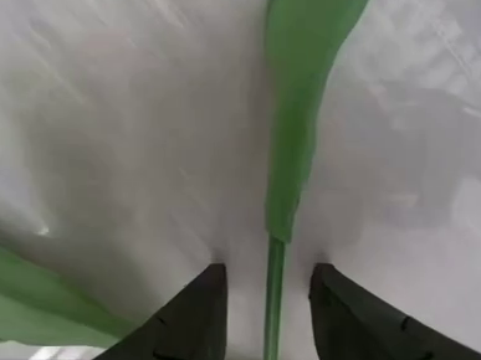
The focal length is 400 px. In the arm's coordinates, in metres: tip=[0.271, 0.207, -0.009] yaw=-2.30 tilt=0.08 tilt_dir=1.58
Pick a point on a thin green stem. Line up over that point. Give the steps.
Thin green stem: pixel (272, 314)
Spot straight below the gripper: (269, 283)
Gap right in the image ≈ 0.001 m
Gap up in the image ≈ -0.006 m
Image right, in the arm's axes = (cos(yaw), sin(yaw)) = (cos(-2.30), sin(-2.30)) = (-0.666, -0.746)
Image up, in the arm's axes = (-sin(yaw), cos(yaw)) = (0.746, -0.666)
Move = gap right · image right + gap up · image up = 0.001 · (-0.666, -0.746) + (-0.006) · (0.746, -0.666) = (-0.005, 0.003) m
Goal = tip + move = (0.271, 0.207) + (-0.005, 0.003) = (0.266, 0.210) m
Length of the move = √((-0.005)² + 0.003²) = 0.006 m
Lined up before moving (within 0.02 m)? 0.006 < 0.02, so yes
